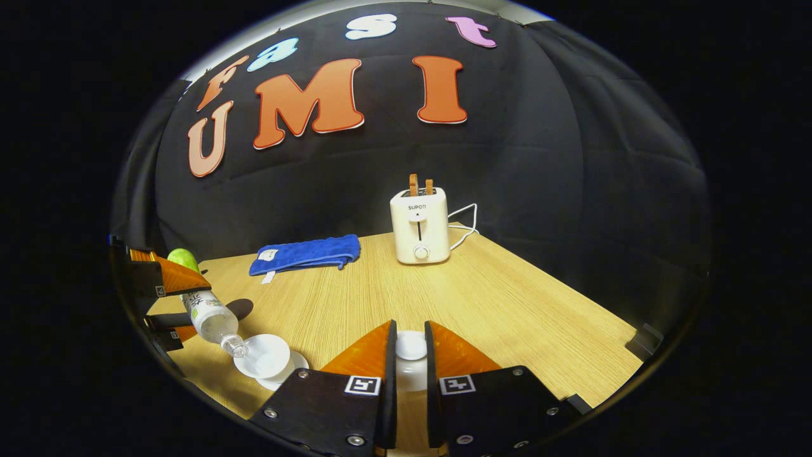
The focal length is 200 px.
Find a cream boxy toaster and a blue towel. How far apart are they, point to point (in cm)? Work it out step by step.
Cream boxy toaster: pixel (419, 210), depth ≈ 42.7 cm
Blue towel: pixel (333, 251), depth ≈ 55.7 cm
Offset in the image plane ≈ 25.9 cm
Depth offset = 55.7 - 42.7 = 13.0 cm
Total distance = √(offset in the image plane² + depth offset²) = √(25.9² + 13.0²) = 29.0 cm
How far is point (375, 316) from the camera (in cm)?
30.7
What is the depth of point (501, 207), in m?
0.677
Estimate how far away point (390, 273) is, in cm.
45.5
